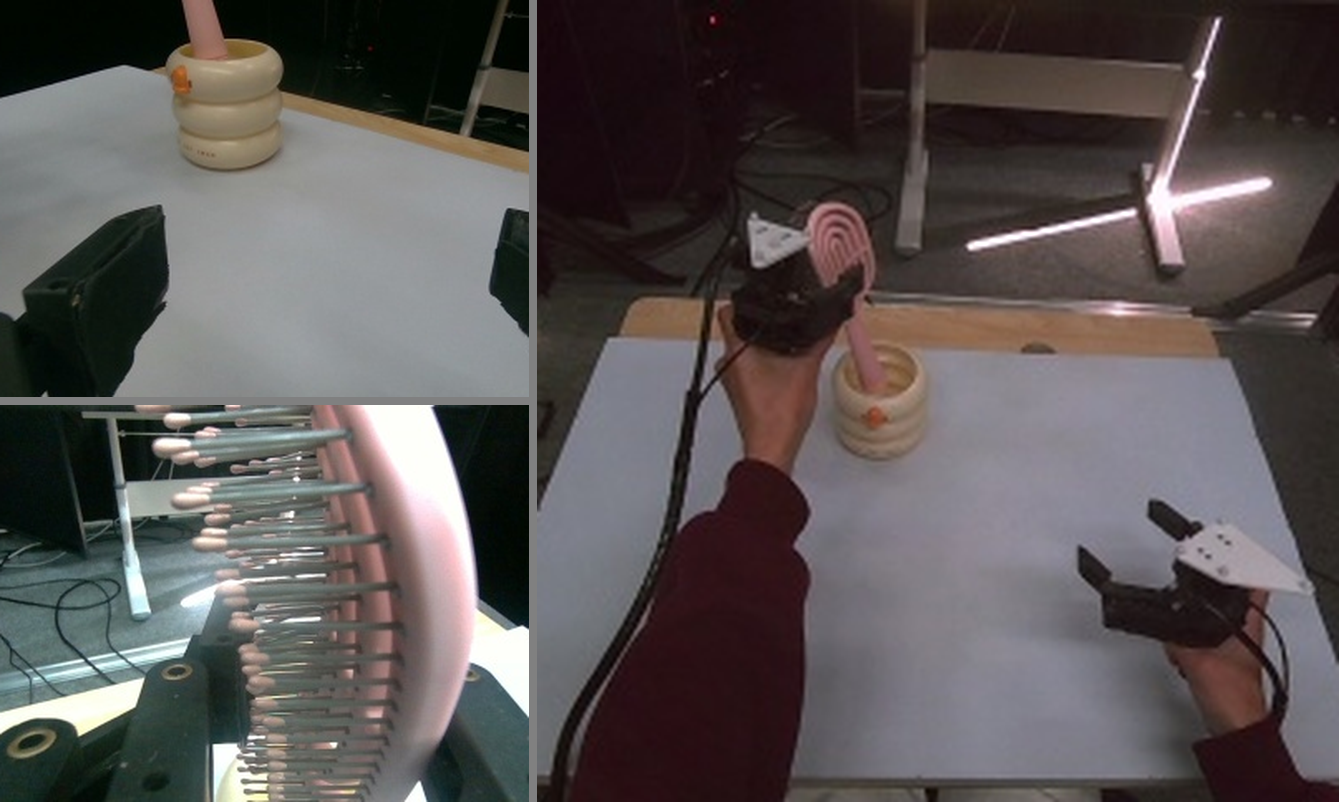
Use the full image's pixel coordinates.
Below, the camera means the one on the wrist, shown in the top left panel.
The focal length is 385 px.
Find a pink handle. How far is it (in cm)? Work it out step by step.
Pixel: (203, 25)
Opposite edges: (187, 30), (218, 22)
Size in pixels = sqrt((218 - 187)^2 + (30 - 22)^2) = 32 px
Real size: about 2.7 cm
Depth = focal length * real size / size in pixels = 385 * 2.7 / 32 = 32.5 cm
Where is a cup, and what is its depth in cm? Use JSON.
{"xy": [226, 105], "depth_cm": 32.1}
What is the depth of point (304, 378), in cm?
19.3
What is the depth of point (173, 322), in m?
0.220
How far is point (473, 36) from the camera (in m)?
1.515
